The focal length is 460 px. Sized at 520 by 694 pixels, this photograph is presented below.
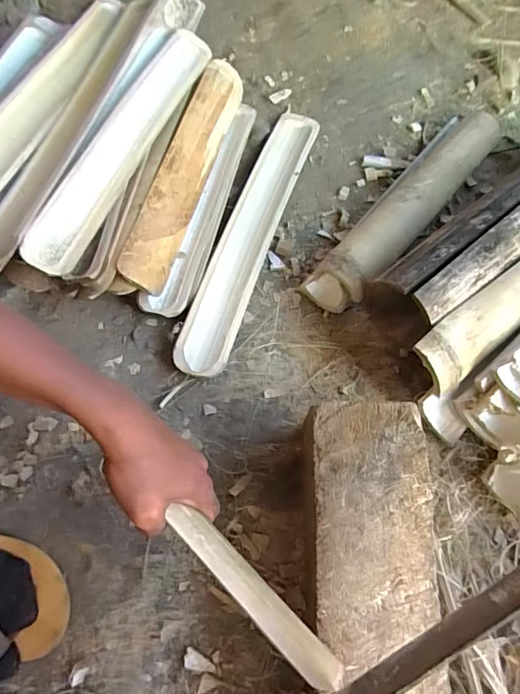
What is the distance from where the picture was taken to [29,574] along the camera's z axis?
1.547ft

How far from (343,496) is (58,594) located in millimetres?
303

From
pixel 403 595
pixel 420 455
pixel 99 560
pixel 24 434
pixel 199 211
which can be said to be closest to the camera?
pixel 403 595

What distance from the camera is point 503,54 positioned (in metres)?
0.816

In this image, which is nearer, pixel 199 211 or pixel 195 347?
pixel 195 347

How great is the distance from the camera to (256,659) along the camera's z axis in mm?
445

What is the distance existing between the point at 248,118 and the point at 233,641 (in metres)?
0.687

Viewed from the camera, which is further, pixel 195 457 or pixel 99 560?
pixel 99 560

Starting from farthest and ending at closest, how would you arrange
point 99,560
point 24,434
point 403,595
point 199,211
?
1. point 199,211
2. point 24,434
3. point 99,560
4. point 403,595

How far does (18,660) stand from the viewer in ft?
1.461

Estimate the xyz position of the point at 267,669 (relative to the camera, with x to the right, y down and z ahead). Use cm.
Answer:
(0.7, 30.8, 44.1)

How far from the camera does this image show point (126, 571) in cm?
48.8

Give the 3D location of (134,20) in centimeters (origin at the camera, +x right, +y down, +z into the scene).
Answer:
(-18.3, -47.9, 66.9)

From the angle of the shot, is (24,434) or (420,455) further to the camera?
(24,434)

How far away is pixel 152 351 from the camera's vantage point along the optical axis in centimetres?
57.9

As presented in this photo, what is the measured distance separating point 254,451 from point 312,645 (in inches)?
8.40

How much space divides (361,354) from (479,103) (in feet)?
1.770

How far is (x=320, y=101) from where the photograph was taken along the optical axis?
778 mm

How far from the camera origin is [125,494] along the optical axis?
346 millimetres

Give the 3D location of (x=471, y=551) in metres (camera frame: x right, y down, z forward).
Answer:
(0.222, 0.214, 0.474)

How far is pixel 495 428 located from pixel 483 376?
0.060 meters

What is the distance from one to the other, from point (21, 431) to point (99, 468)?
4.18 inches

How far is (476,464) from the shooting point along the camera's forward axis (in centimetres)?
51.4
